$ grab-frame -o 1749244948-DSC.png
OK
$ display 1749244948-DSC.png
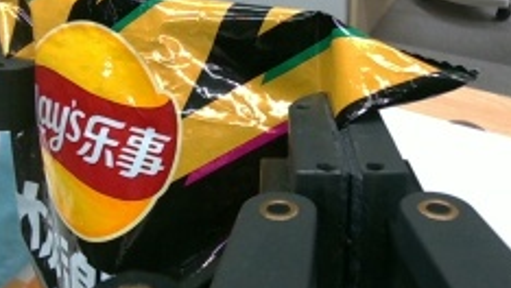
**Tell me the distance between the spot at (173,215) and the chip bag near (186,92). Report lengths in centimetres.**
3.3

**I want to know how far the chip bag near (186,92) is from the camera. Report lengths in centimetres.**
12.8

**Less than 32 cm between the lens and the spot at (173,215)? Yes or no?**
yes

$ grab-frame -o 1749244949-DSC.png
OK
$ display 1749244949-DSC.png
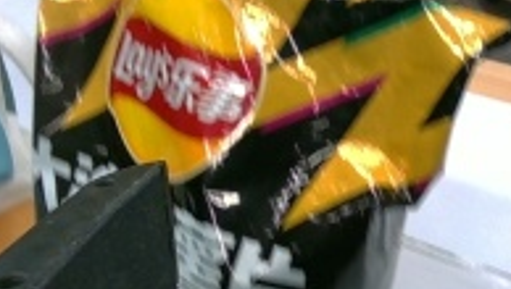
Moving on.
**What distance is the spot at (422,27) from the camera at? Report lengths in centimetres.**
13.2

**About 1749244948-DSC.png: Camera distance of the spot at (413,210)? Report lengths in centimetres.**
7.0

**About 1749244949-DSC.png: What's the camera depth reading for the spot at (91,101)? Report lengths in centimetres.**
18.4

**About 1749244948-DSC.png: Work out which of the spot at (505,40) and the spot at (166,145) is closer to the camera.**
spot at (166,145)

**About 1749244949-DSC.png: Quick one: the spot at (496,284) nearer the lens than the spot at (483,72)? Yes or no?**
yes

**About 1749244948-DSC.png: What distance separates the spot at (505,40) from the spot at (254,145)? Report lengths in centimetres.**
180.9

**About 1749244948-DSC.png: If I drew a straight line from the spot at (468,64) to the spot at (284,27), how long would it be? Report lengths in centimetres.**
160.8

